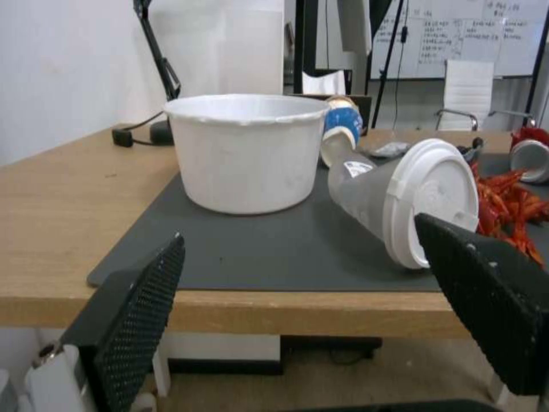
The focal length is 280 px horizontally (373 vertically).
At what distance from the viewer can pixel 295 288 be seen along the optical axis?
234 mm

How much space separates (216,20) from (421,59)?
7.124ft

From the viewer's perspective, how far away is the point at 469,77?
204.1cm

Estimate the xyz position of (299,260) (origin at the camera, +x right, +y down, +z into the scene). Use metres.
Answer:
(0.024, 0.036, 0.265)

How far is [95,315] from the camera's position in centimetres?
7.6

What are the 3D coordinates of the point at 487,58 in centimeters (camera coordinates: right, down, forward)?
(178.2, -94.6, 233.8)

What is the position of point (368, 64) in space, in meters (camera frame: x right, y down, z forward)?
(0.787, -0.911, 2.360)

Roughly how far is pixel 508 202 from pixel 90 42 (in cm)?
94.8

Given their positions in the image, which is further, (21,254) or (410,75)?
(410,75)

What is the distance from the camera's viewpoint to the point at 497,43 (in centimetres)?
231.0

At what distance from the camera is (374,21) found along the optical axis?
122.4 cm

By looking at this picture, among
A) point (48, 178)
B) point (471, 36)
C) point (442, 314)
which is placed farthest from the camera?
point (471, 36)

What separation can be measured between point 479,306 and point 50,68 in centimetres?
102.2

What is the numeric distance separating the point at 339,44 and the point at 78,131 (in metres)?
2.212

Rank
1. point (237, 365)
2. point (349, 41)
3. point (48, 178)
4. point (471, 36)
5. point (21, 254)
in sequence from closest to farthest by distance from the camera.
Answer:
1. point (21, 254)
2. point (48, 178)
3. point (237, 365)
4. point (349, 41)
5. point (471, 36)

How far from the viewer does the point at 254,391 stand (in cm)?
105.6

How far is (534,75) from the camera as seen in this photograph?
94.01 inches

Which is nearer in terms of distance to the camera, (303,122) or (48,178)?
(303,122)

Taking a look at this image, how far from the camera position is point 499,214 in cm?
31.9

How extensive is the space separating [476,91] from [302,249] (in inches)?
94.93

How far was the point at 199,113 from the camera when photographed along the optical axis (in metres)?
0.442

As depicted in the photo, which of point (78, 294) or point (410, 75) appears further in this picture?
point (410, 75)

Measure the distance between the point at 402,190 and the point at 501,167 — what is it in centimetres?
41.9
